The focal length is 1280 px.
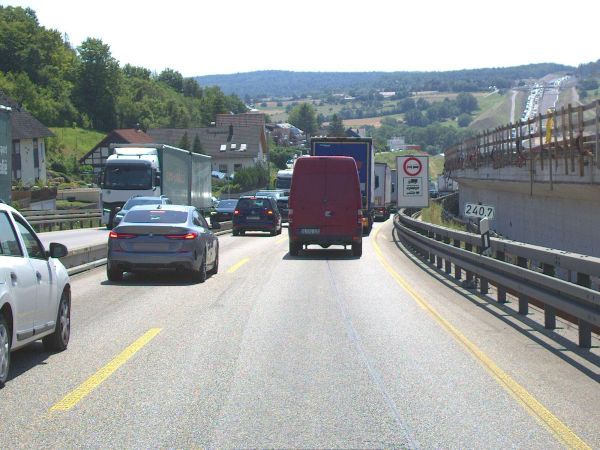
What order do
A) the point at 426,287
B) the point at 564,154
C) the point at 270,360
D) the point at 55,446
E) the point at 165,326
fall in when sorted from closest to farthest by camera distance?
1. the point at 55,446
2. the point at 270,360
3. the point at 165,326
4. the point at 426,287
5. the point at 564,154

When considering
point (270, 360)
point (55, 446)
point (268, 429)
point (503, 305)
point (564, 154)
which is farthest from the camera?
point (564, 154)

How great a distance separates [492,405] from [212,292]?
11632mm

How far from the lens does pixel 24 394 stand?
10.1m

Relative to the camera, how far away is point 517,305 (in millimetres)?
19125

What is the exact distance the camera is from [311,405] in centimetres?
964

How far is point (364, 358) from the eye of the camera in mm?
12572

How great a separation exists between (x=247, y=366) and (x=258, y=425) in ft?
10.4

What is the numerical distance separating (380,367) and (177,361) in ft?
6.35

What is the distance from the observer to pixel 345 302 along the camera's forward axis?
19.2 metres

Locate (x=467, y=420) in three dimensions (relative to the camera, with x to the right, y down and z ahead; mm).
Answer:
(1178, 1371, 9047)

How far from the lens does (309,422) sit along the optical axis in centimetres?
888

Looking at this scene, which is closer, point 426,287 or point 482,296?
point 482,296

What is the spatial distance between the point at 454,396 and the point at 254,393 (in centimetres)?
160

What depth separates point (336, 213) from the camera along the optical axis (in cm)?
3286

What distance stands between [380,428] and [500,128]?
49.9 metres

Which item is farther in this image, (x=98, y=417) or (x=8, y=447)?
(x=98, y=417)

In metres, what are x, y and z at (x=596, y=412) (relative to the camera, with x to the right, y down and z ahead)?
(2.17, 1.37, 9.39)

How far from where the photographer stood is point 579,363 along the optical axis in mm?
12347

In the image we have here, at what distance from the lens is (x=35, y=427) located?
8.67m

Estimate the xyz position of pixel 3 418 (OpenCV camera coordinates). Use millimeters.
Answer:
(-2069, 1341, 9018)

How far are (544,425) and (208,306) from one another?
10.1m

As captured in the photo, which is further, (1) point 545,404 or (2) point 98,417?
(1) point 545,404
